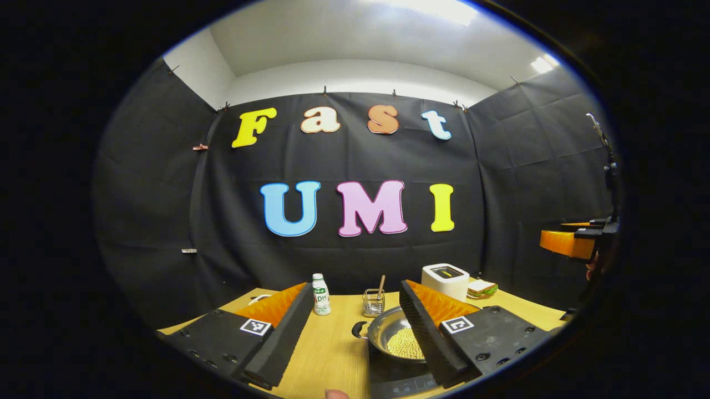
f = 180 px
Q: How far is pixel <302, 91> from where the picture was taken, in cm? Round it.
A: 98 cm
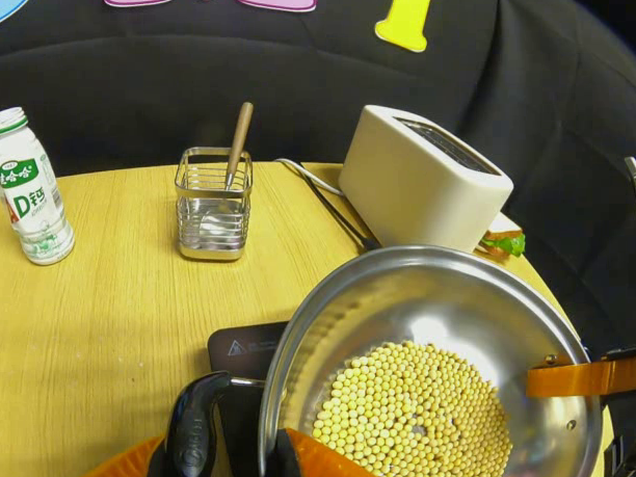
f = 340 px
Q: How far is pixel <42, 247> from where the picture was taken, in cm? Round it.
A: 26 cm
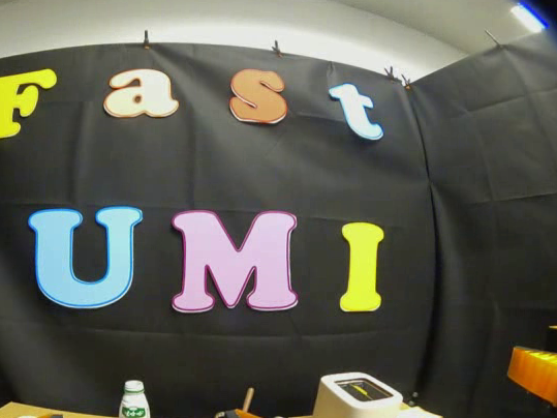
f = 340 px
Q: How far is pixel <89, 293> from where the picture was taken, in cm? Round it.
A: 74 cm
